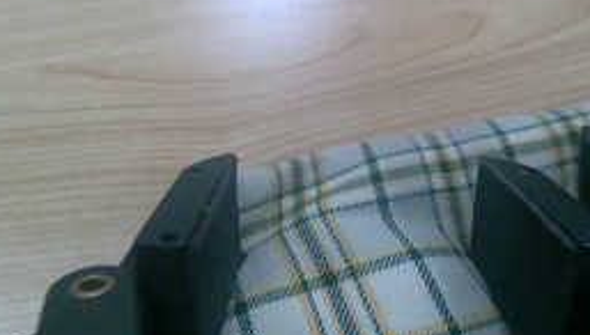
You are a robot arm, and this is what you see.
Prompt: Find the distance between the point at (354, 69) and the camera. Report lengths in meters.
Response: About 0.153 meters.

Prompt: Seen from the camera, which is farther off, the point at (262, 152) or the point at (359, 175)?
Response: It would be the point at (262, 152).

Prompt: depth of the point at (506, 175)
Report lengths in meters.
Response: The point at (506, 175) sits about 0.089 meters away.

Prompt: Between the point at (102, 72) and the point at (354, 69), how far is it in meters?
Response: My estimate is 0.075 meters.

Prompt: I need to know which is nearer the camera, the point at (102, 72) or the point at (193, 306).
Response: The closer one is the point at (193, 306).

